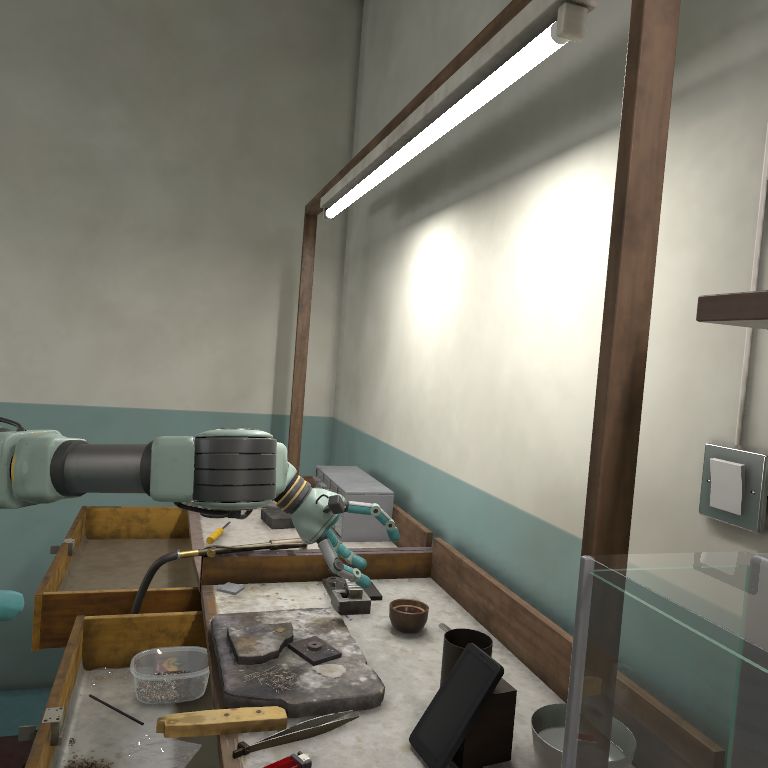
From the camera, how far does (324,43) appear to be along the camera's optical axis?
247.0 cm

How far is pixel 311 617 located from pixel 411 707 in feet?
0.918

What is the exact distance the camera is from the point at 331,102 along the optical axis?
2493 millimetres

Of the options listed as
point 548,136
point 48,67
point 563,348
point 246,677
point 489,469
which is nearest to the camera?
point 246,677

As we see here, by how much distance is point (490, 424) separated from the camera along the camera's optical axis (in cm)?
131.9

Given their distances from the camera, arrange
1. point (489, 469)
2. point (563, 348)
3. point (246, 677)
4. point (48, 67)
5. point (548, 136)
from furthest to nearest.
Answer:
1. point (48, 67)
2. point (489, 469)
3. point (548, 136)
4. point (563, 348)
5. point (246, 677)

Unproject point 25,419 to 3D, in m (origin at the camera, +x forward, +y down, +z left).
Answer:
(2.247, 0.121, 1.220)

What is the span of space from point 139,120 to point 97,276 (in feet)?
1.843

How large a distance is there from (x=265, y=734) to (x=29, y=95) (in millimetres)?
2204

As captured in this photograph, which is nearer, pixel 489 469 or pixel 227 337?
pixel 489 469

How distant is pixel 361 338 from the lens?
2.255m

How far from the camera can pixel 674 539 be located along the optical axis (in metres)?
0.830

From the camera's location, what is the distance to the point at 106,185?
7.467 ft

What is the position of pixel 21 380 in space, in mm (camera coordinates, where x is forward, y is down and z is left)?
(2236, -12, 1227)

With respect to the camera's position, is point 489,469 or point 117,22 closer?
point 489,469

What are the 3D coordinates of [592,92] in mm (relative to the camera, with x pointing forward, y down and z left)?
(1055, -466, -333)

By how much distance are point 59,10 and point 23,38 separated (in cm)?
15.2

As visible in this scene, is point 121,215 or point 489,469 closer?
point 489,469

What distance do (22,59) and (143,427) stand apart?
4.205 ft

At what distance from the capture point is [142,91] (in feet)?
7.516

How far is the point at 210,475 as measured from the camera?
72.8cm

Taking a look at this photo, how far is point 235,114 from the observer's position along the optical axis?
239.0cm

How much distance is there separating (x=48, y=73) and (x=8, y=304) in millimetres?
781
